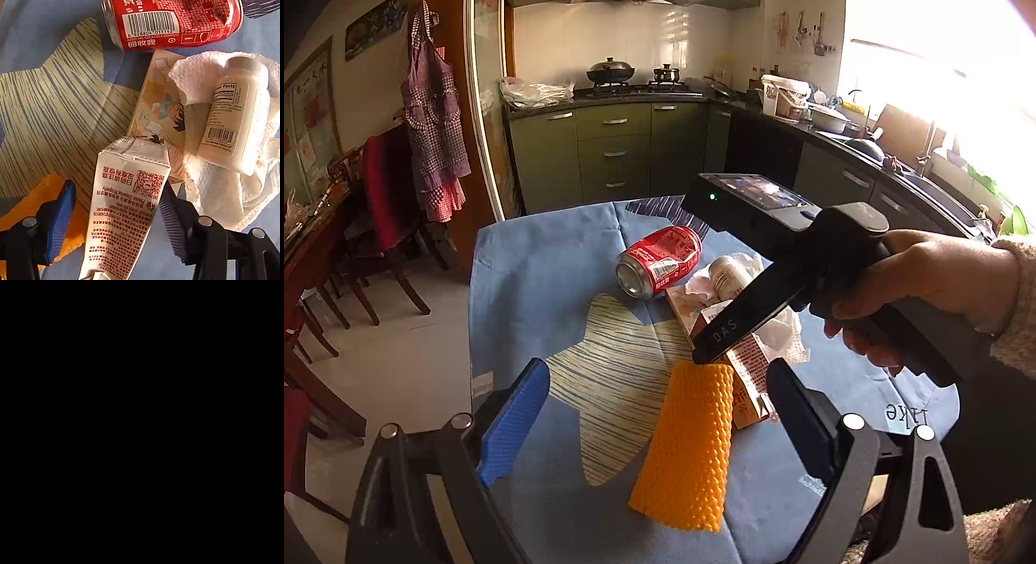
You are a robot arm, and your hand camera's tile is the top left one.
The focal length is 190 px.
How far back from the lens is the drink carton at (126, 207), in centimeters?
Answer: About 9.9 centimeters.
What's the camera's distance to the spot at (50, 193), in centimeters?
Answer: About 12.4 centimeters.
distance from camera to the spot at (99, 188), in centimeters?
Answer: About 10.0 centimeters.
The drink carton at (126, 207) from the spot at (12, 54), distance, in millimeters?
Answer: About 217 millimeters.
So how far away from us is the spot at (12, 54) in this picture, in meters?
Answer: About 0.178 meters.
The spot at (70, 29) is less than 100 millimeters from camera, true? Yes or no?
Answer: No.
